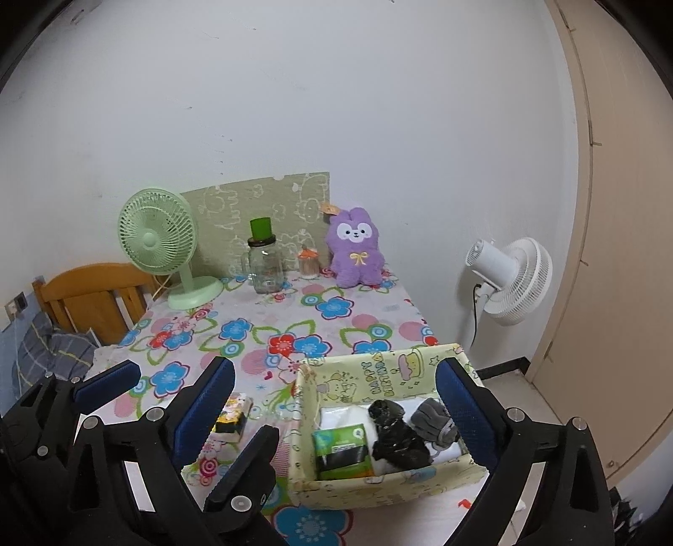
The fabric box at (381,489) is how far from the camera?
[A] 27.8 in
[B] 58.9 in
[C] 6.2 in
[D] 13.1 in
[C]
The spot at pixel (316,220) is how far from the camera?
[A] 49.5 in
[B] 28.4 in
[B]
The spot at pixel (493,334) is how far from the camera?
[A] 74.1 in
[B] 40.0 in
[B]
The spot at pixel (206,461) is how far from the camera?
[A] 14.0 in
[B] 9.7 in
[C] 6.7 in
[B]
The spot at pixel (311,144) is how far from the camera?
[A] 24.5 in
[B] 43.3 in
[A]
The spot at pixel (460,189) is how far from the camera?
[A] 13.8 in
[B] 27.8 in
[B]
